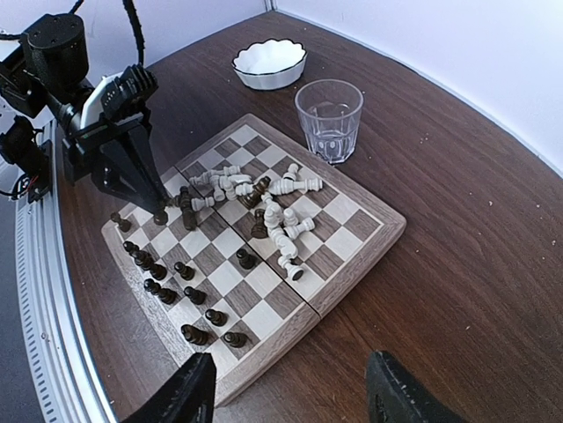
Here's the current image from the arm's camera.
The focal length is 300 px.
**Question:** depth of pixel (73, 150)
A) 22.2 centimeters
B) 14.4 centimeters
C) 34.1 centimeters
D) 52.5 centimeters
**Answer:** A) 22.2 centimeters

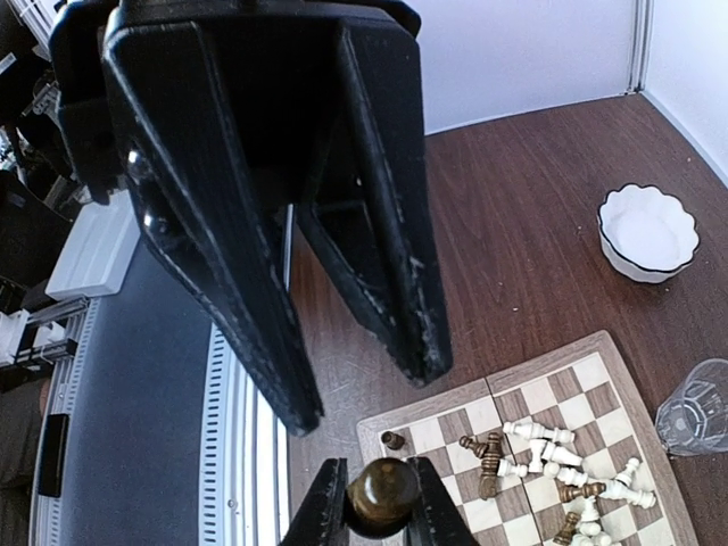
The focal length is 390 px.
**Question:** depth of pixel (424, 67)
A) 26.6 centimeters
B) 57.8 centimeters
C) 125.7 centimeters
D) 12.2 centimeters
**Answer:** B) 57.8 centimeters

